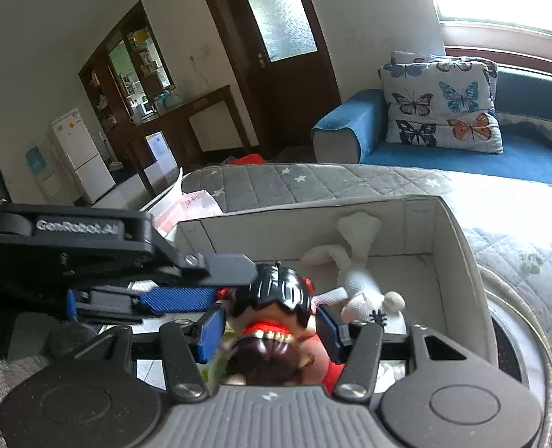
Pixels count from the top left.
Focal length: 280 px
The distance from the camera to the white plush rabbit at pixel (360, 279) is 20.7 cm.
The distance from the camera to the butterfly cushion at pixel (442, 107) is 107.5 cm.
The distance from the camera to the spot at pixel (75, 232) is 8.5 cm.
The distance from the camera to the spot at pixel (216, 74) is 215.1 cm.
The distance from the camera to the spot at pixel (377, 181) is 39.3 cm.
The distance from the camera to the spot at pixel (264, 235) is 28.1 cm.
